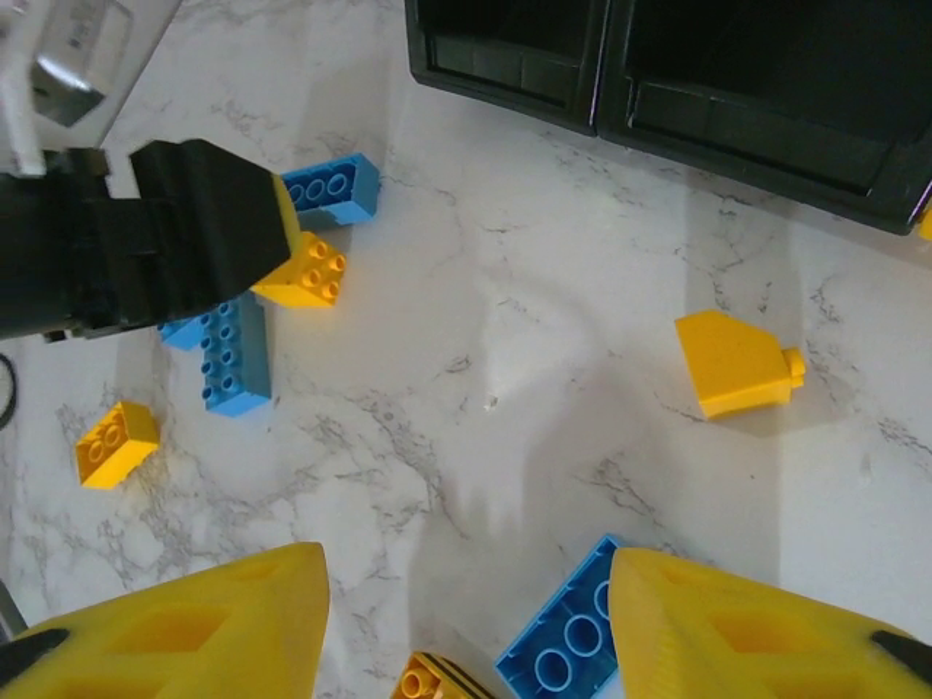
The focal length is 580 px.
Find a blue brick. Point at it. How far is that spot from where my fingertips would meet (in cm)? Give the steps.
Where the fingertips would meet: at (469, 575), depth ≈ 9.3 cm
Blue brick: at (335, 195), depth ≈ 32.0 cm
Ahead = object depth - fingertip depth = 32.0 - 9.3 = 22.7 cm
Right of the fingertips ≈ -7.3 cm
Down from the fingertips ≈ -12.5 cm
Straight-line distance = √(ahead² + right² + down²) = √(22.7² + (-7.3)² + (-12.5)²) = 26.9 cm
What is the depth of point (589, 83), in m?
0.232
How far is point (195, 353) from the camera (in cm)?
37.0
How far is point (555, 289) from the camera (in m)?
0.262
